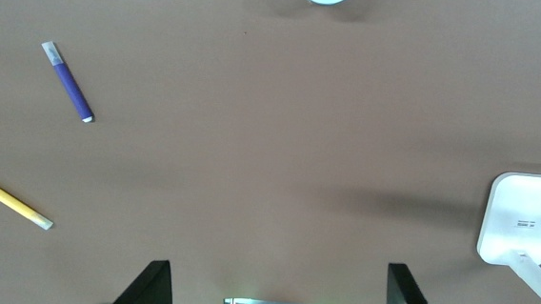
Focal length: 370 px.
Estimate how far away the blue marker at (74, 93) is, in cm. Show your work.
True span ≈ 13.4 cm
Edge pixels: (47, 42), (89, 121)
Apparent span = √((89 − 47)² + (121 − 42)²) = 89 px
Depth = focal length × true span / apparent span = 370 × 13.4 / 89 = 55.7 cm
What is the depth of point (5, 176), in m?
0.636
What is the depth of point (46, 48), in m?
0.563
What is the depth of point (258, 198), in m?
0.633
